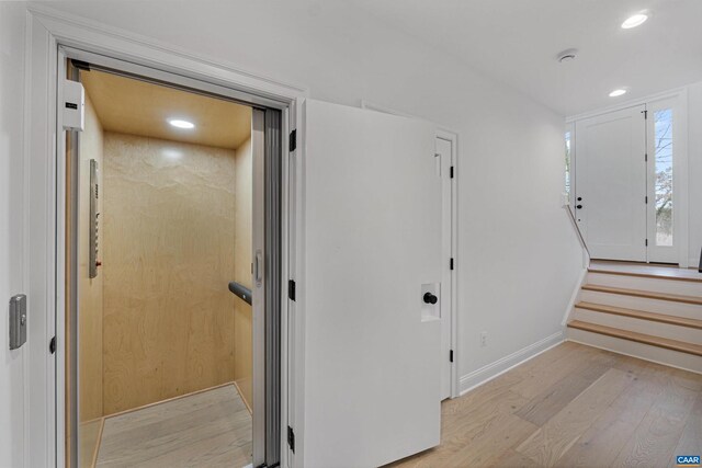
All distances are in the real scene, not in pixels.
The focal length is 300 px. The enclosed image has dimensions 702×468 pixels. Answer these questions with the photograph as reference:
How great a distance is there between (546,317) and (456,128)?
2413 mm

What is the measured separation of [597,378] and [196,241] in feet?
12.3

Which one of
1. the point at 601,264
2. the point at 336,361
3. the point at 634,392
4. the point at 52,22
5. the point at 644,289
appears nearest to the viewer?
the point at 52,22

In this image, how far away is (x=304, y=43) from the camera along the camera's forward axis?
1622 mm

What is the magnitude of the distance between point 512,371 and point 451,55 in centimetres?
283

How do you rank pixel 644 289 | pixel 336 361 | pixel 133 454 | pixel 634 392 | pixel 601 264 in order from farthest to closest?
pixel 601 264 → pixel 644 289 → pixel 634 392 → pixel 133 454 → pixel 336 361

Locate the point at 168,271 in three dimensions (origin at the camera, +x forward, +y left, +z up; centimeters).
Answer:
(259, 156, -32)

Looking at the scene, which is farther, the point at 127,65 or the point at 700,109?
the point at 700,109

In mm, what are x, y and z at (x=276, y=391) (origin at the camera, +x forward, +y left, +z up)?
(1690, 413, -882)

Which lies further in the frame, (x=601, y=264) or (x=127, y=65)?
(x=601, y=264)

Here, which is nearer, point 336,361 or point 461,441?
point 336,361

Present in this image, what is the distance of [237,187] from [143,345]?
153 centimetres

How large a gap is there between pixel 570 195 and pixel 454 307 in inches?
159

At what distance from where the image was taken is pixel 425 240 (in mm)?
1812

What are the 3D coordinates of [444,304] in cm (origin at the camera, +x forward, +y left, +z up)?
(235, -73, -55)

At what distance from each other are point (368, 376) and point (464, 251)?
132 cm

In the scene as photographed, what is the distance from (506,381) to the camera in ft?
8.66

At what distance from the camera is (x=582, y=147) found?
15.7ft

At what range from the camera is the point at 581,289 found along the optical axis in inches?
154

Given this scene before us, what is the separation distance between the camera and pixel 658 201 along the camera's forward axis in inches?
162

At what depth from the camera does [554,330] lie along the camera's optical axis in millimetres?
3496

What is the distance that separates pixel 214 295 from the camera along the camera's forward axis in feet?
9.07

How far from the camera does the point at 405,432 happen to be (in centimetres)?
177
